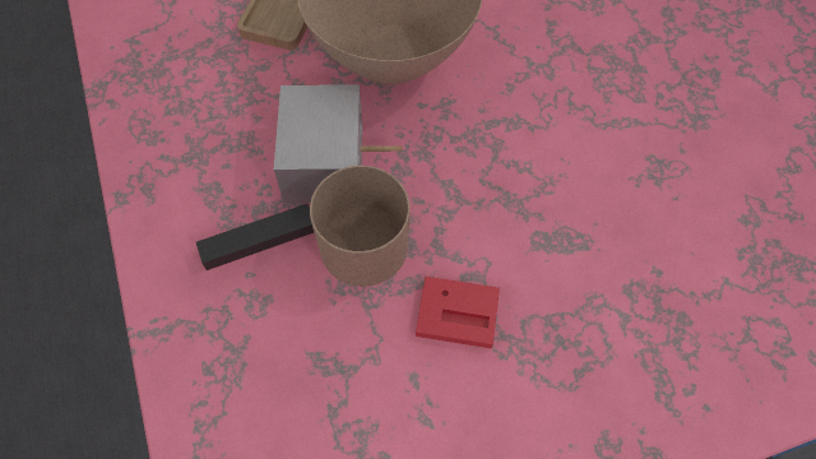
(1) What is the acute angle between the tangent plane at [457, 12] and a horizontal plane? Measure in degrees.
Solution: roughly 61 degrees
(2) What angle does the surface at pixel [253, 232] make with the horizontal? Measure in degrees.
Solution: roughly 0 degrees
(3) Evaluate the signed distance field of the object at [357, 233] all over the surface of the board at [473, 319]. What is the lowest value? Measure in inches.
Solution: roughly 1 in
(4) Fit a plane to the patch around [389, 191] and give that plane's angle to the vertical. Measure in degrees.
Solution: roughly 1 degree
